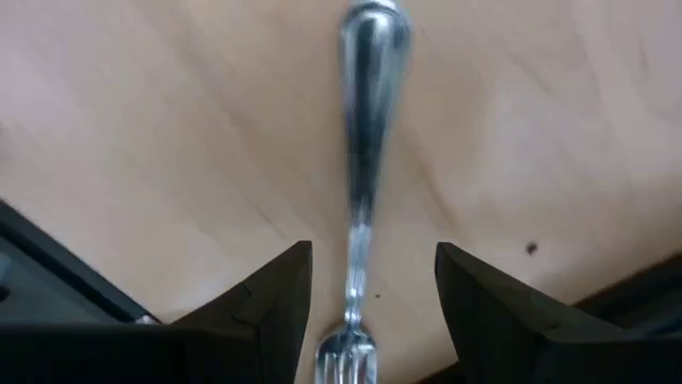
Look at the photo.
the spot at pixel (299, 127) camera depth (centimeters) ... 11
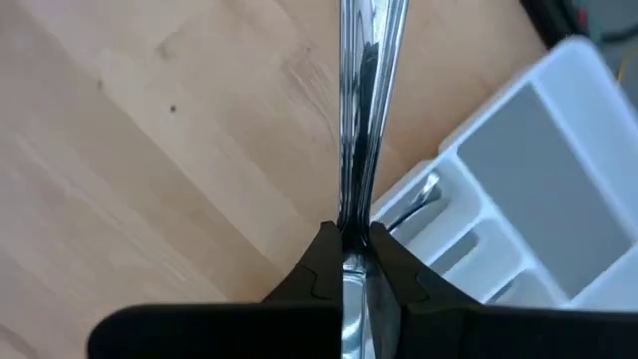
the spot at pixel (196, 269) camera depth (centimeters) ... 27
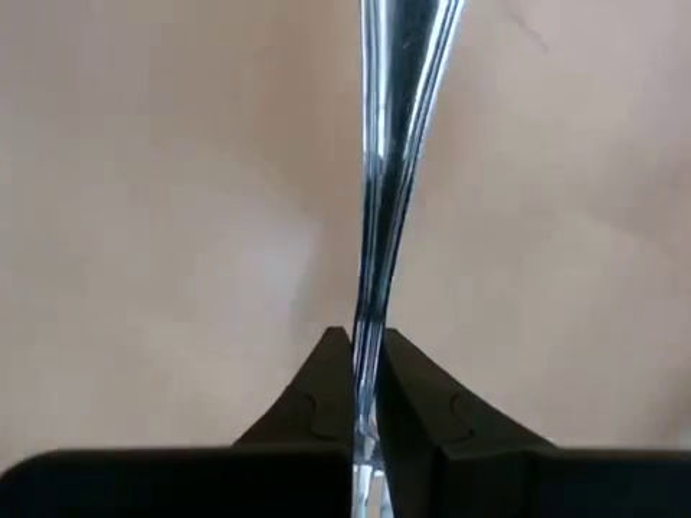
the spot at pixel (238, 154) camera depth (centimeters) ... 12
